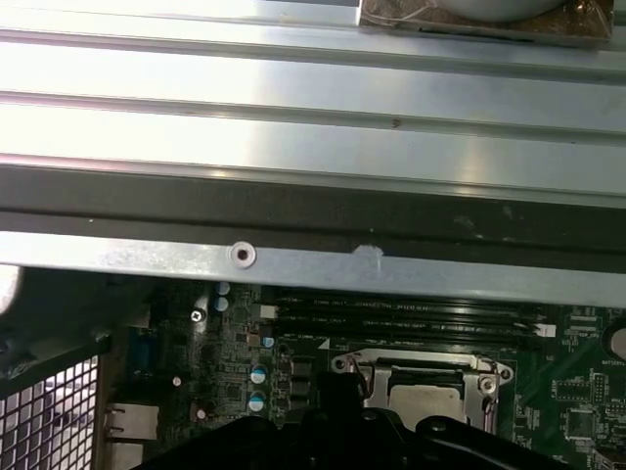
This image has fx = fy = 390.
distance from camera to the surface at (196,37) ... 9.8 inches
foreground pick, the surface at (236,215) vs the surface at (361,48) ... the surface at (236,215)
the surface at (236,215) ↔ the surface at (301,132) distance ... 7.4 inches
deeper of the surface at (145,182) and the surface at (336,79) ... the surface at (336,79)
